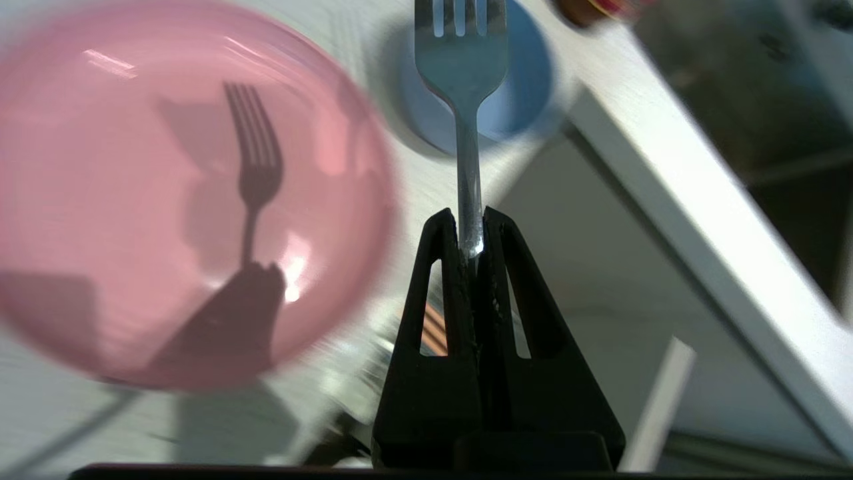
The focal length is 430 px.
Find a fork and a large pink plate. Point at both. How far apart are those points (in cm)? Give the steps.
Fork: pixel (262, 169), depth ≈ 25.2 cm
Large pink plate: pixel (122, 211), depth ≈ 21.8 cm
Offset in the image plane ≈ 6.4 cm
Depth offset = 25.2 − 21.8 = 3.4 cm
Distance = √(offset in the image plane² + depth offset²) = √(6.4² + 3.4²) = 7.2 cm
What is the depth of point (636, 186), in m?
0.452
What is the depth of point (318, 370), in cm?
25.0
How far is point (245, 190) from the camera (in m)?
0.246
